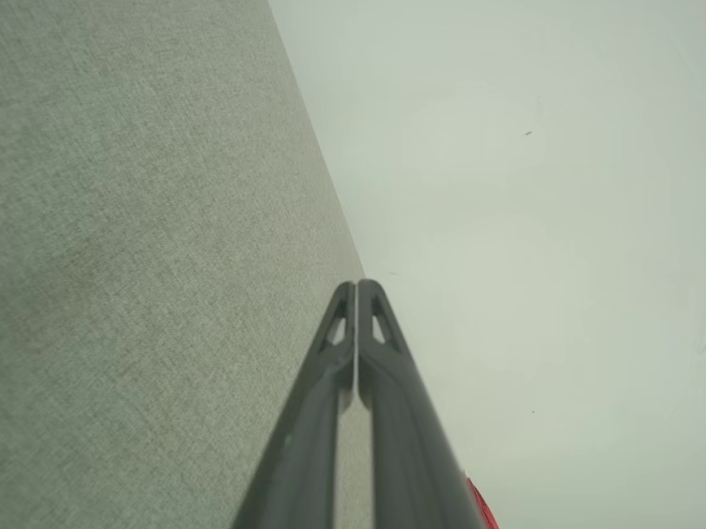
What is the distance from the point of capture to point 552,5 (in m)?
0.429

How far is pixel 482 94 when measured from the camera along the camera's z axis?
467 mm

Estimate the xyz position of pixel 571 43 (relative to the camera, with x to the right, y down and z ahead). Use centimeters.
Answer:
(24.2, -24.6, 44.0)

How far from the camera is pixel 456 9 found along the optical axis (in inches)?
17.42

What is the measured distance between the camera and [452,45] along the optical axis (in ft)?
1.489

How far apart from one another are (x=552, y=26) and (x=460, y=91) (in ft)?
0.380

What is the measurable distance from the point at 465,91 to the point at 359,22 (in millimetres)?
146

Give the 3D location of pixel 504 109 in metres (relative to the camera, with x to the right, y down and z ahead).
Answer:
(0.179, -0.183, 0.472)

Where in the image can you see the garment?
[490, 525]

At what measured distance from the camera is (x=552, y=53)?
44.6cm

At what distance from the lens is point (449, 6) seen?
1.451 feet

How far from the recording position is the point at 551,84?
1.504 feet

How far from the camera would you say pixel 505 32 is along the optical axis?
0.444 m
